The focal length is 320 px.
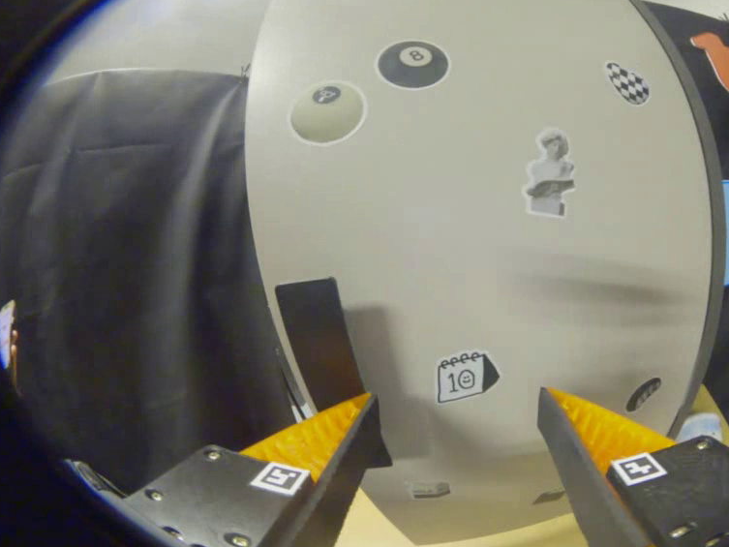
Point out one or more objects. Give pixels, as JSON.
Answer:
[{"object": "pale cabinet door", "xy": [470, 232]}]

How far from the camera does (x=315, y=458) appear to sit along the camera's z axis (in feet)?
0.301

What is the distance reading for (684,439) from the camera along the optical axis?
11.64 inches

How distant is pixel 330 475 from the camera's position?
3.19 inches

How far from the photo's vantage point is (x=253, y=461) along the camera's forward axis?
0.265 feet

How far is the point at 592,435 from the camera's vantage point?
78mm

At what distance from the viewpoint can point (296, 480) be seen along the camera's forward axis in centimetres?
7.2

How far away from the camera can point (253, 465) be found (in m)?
0.078

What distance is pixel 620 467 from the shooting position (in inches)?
1.99
